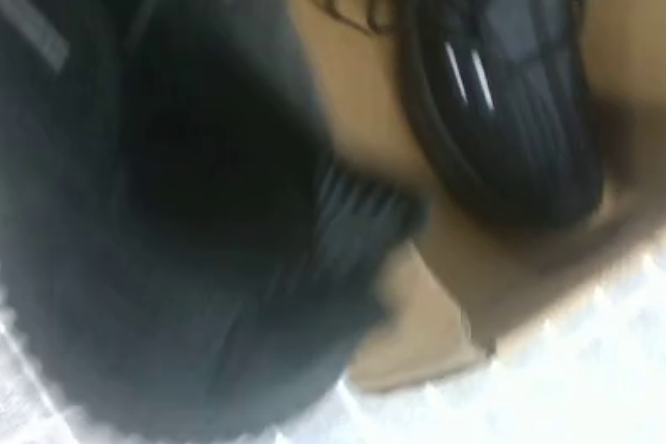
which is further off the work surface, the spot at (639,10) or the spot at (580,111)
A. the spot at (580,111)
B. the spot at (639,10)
B.
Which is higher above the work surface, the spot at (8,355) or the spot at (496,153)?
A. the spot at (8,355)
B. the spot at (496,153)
B.
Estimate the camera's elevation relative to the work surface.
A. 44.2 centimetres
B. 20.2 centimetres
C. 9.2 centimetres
A.
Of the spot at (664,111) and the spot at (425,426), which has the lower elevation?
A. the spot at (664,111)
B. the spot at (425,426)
B.
